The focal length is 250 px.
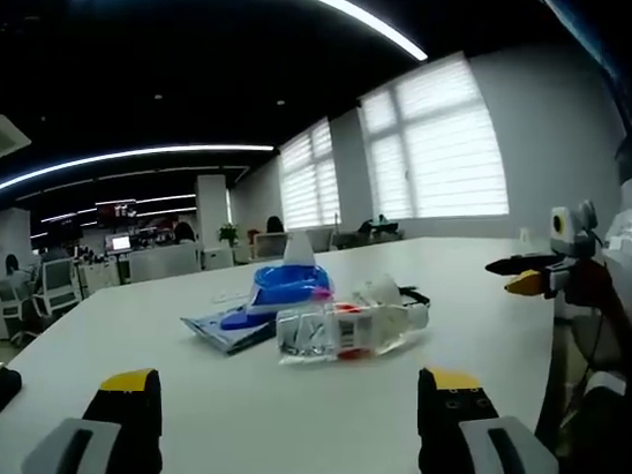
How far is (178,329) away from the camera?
35.9 cm

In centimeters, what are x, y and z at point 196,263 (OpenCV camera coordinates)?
(-84.8, 18.0, 159.0)

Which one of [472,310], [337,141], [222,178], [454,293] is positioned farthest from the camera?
[222,178]

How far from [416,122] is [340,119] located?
1.392 meters

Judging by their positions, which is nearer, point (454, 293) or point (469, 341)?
point (469, 341)

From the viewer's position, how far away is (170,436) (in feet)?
0.382

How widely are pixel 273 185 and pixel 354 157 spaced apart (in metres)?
2.508

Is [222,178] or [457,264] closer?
[457,264]

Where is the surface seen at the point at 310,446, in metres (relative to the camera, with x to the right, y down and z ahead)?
(0.000, 0.143, 0.122)

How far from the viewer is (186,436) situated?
0.121m

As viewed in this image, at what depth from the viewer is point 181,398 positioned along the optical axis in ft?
0.562

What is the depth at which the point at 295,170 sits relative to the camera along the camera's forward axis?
4.695m

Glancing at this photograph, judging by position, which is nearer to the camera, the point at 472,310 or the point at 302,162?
the point at 472,310

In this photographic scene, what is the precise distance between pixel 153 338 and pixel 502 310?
0.565m

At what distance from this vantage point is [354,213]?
352.4cm

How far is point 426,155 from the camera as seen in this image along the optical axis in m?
2.511

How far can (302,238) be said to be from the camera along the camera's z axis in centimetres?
41.2

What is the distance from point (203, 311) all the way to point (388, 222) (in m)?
2.604

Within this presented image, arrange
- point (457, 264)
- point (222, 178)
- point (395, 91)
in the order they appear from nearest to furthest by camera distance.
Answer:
point (457, 264), point (395, 91), point (222, 178)

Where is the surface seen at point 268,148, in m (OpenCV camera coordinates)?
(-0.988, -1.907, 4.917)

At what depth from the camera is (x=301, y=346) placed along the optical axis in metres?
0.253

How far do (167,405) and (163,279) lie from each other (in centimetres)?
97.0

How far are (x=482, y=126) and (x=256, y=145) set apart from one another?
4.143 meters
